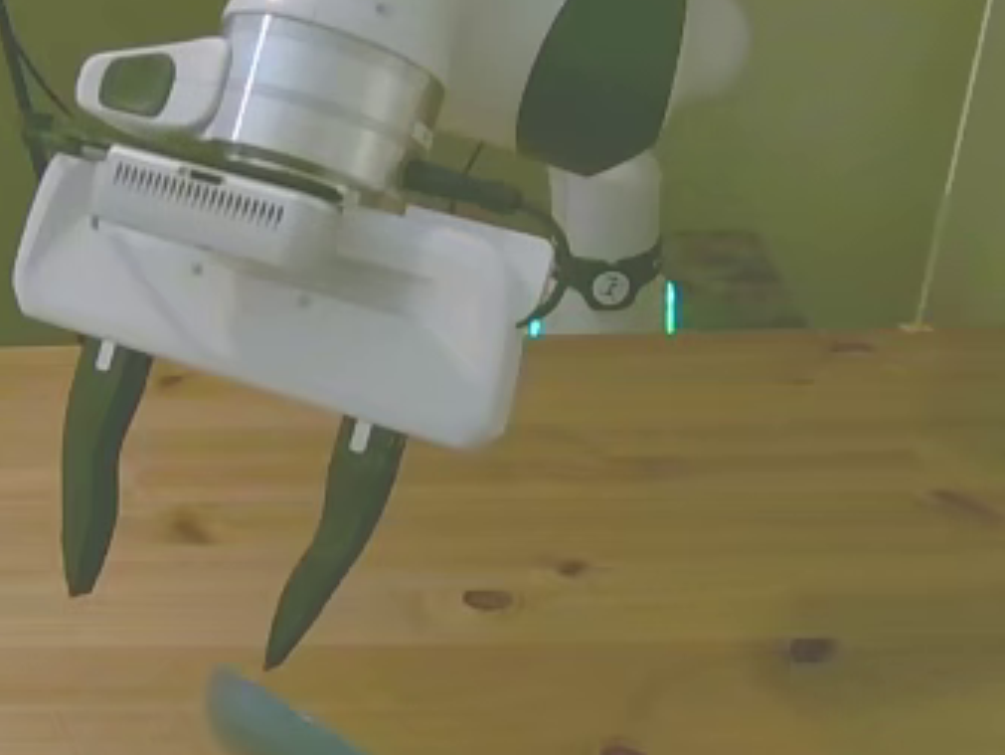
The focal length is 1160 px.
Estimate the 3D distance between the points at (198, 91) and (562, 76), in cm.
15.0
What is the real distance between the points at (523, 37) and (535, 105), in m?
0.028
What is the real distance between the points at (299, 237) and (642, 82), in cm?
15.9
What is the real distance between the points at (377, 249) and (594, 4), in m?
0.145
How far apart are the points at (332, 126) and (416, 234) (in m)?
0.046
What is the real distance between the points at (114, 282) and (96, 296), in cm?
0.9
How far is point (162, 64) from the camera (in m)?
0.416
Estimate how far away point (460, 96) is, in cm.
48.8
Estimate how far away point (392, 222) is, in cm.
40.7
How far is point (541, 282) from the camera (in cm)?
40.7
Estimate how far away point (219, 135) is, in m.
0.401
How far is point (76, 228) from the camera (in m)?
0.441
